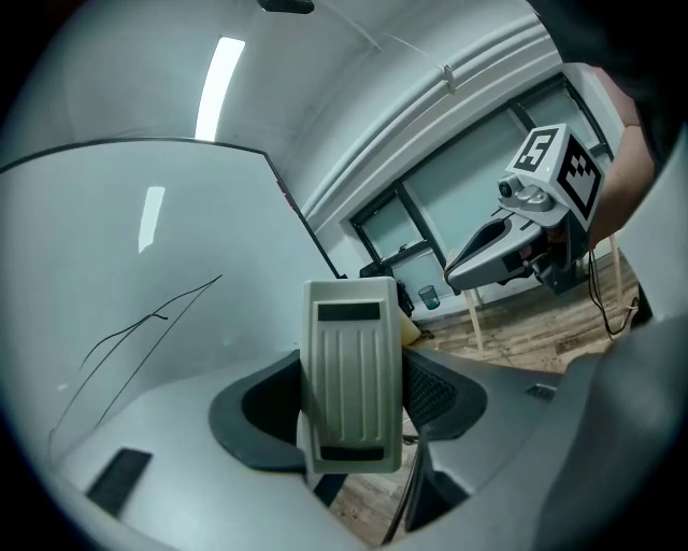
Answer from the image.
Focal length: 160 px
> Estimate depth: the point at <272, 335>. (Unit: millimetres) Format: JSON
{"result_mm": 323}
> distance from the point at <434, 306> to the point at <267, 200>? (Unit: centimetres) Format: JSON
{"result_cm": 239.7}
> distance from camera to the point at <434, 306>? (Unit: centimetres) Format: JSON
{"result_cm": 215.3}
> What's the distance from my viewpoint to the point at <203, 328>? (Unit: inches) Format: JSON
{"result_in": 8.9}
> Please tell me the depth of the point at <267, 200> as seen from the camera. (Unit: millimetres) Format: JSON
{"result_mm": 469}
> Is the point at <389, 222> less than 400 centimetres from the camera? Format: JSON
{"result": true}
